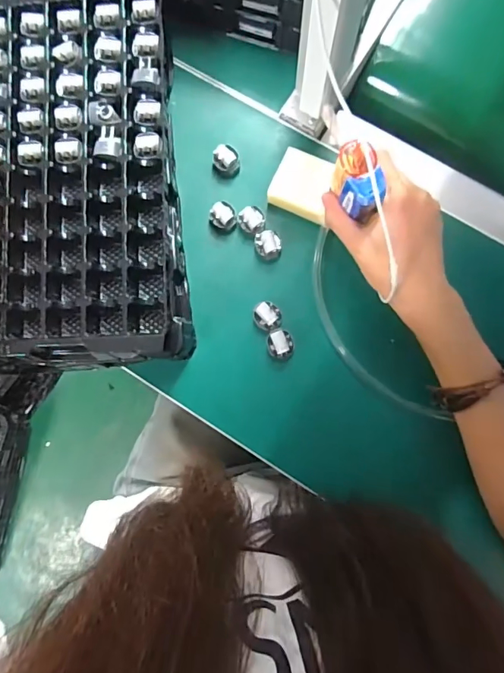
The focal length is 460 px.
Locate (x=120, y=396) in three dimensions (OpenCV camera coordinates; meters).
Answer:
(-0.346, 0.159, 1.181)

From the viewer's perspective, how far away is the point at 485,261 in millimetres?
451

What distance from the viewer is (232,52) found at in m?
0.48

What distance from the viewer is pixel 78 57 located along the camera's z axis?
1.394ft

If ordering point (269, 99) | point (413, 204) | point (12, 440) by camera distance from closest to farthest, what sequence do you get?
point (413, 204), point (269, 99), point (12, 440)

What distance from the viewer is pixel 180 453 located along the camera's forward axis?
20.80 inches

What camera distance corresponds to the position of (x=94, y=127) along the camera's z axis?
0.42 m

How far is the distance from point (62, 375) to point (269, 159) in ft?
3.02

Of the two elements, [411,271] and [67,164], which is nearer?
[411,271]

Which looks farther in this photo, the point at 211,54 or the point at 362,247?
the point at 211,54

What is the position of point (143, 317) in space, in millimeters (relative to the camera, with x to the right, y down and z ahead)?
(-101, -18, 418)

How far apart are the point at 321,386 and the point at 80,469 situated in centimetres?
93.0

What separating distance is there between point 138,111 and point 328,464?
1.228 feet

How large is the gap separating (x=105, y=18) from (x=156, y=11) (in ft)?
0.16

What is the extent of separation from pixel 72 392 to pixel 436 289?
1.03m

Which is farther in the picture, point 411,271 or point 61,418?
point 61,418

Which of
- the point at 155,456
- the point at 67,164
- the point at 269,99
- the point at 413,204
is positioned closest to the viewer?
the point at 413,204

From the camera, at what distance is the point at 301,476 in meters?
0.43

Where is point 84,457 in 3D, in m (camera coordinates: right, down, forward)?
(-0.435, 0.315, 1.165)

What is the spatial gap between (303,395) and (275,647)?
23.1 cm

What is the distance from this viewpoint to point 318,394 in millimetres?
442

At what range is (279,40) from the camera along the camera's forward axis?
0.46 metres

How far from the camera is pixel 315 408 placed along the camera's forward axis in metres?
0.44
